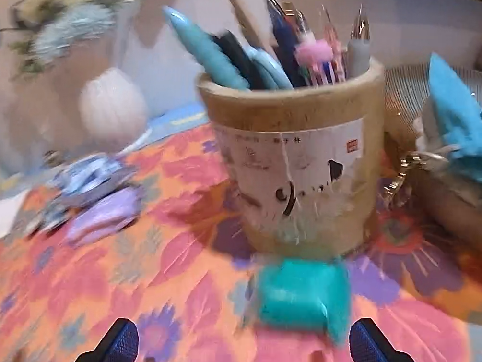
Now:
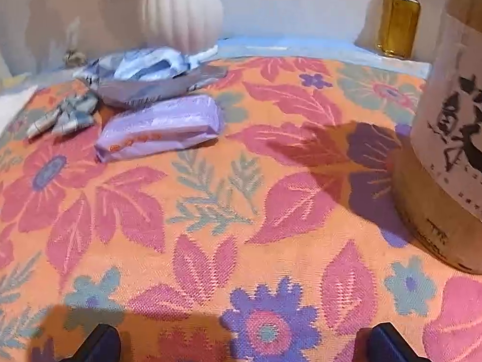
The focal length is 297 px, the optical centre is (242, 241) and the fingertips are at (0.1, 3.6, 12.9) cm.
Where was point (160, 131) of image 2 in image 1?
[101, 222]
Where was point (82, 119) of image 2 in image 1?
[60, 218]
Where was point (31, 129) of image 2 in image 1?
[29, 228]
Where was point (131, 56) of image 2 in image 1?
[77, 170]
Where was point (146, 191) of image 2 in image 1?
[98, 263]
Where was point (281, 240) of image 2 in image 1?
[167, 280]
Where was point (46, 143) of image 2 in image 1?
[40, 237]
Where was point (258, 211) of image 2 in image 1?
[156, 263]
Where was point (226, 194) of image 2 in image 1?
[140, 256]
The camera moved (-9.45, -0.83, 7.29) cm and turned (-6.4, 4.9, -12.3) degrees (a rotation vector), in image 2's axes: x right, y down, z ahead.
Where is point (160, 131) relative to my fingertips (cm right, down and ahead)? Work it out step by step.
Match in image 1: (101, 222)
Lens distortion: too large to triangulate
Estimated depth ≈ 16.8 cm
Right of the camera ≈ -5.0 cm
Down from the camera ≈ -6.8 cm
Offset = (right, down, depth) - fingertips = (-5.0, -6.8, 16.8) - (0.1, 3.6, 12.9) = (-5.1, -10.4, 3.9) cm
Is that point where the fingertips would close? no
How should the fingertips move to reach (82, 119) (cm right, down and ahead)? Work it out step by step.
Match in image 1: (60, 218)
Lens distortion: too large to triangulate
Estimated depth ≈ 19.6 cm
Right of the camera ≈ -12.7 cm
Down from the camera ≈ -9.7 cm
Offset = (right, down, depth) - fingertips = (-12.7, -9.7, 19.6) - (0.1, 3.6, 12.9) = (-12.8, -13.3, 6.7) cm
Is that point where the fingertips would close? no
